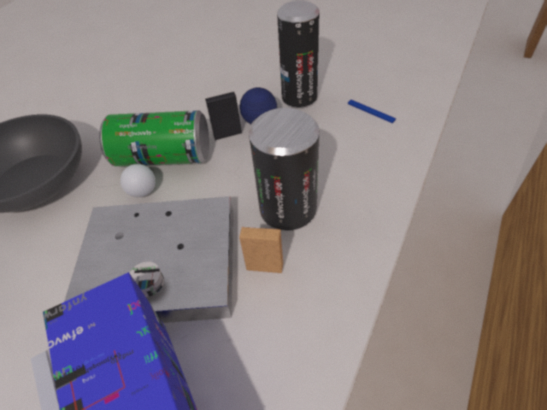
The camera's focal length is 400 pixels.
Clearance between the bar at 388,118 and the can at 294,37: 0.045 metres
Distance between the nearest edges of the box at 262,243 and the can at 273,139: 0.039 metres
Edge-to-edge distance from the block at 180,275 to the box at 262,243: 0.015 metres
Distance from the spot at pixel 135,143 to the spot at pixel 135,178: 0.046 metres
